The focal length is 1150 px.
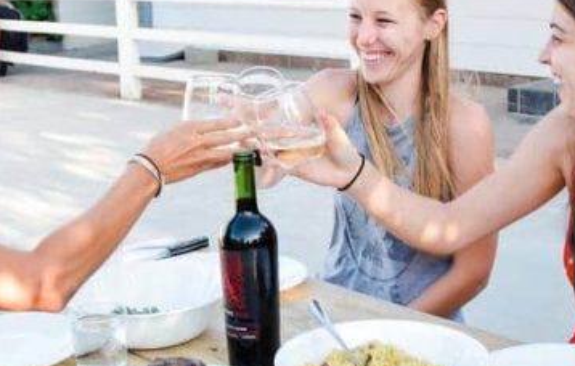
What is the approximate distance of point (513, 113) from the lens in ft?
28.3

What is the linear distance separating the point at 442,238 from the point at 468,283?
236mm

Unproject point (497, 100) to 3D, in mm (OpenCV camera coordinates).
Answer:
(1697, -669, 9246)

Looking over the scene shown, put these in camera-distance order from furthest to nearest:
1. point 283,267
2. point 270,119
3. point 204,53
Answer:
point 204,53
point 283,267
point 270,119

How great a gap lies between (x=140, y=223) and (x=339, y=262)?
3.02 metres

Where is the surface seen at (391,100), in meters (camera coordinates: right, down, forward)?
(0.26, -0.21, 2.87)

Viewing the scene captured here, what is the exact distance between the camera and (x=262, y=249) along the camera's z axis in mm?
1835

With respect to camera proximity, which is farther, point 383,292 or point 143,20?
point 143,20

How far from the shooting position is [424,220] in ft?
8.16

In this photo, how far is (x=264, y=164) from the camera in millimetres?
1898

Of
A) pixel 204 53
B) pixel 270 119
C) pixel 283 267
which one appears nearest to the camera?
pixel 270 119

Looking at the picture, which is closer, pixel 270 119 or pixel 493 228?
pixel 270 119

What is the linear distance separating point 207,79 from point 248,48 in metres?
7.54

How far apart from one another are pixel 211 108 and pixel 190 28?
1108 centimetres

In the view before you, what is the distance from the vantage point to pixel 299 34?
11.5m

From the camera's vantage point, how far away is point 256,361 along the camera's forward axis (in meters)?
1.91

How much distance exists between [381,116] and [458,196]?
29 cm

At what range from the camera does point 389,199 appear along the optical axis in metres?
2.43

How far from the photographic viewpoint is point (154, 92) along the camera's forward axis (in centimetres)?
1092

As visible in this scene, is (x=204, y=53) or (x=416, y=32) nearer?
(x=416, y=32)

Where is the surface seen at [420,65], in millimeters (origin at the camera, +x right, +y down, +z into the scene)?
(332, -296, 2868)

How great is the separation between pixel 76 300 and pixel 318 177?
0.53m

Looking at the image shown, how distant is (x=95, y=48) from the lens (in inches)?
594
